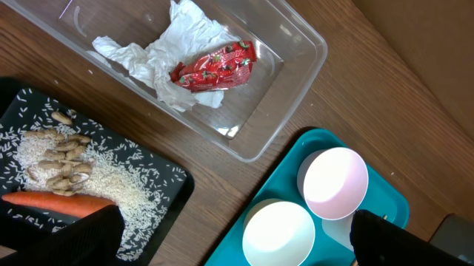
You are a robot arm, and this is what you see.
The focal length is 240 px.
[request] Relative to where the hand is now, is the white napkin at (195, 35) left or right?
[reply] left
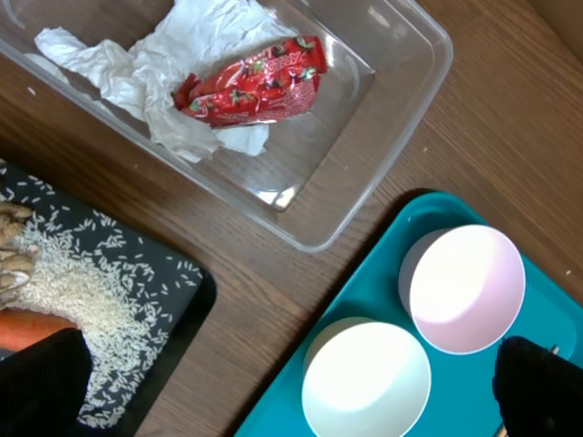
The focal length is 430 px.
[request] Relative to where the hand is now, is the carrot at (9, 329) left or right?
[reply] left
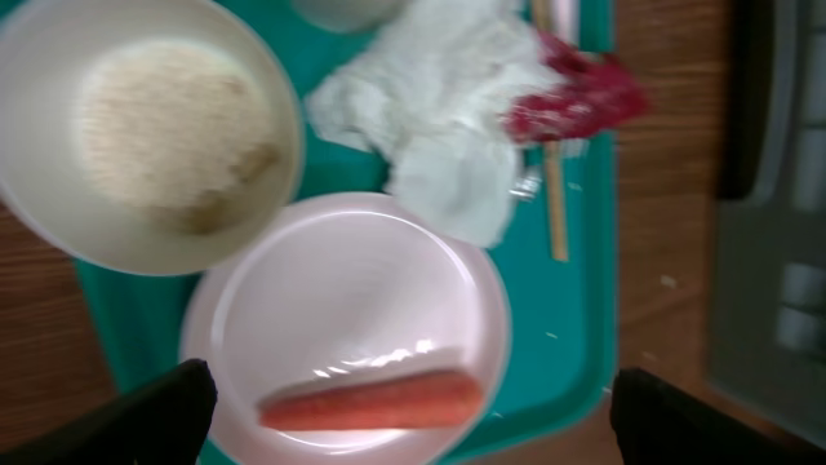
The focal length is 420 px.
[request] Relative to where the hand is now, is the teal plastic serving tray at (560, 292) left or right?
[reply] right
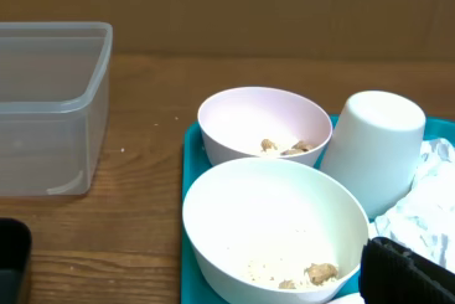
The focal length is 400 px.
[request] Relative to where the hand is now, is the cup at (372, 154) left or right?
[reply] right
